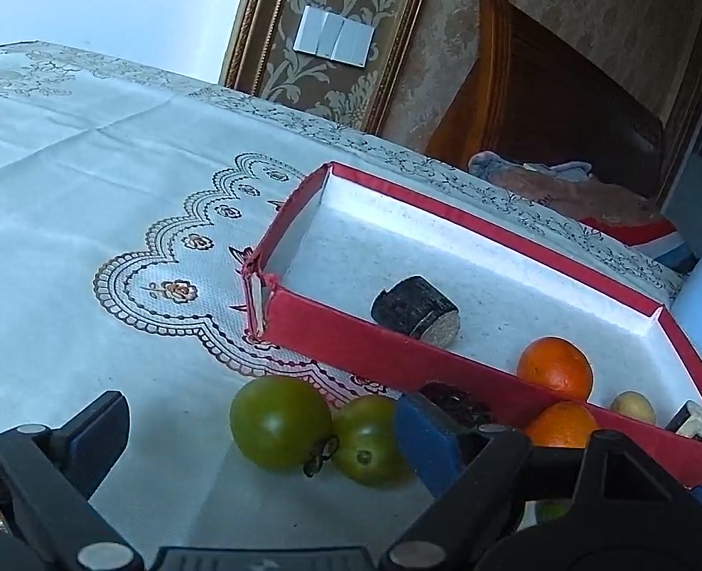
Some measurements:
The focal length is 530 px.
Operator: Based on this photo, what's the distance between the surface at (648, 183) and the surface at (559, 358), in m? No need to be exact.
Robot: 2.57 m
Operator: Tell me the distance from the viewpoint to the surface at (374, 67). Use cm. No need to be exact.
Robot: 106 cm
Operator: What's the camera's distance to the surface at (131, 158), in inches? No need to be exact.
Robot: 14 in
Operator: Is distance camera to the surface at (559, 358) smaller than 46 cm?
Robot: yep
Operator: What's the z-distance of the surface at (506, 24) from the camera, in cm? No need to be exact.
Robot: 119 cm
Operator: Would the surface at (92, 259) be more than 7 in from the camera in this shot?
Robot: yep
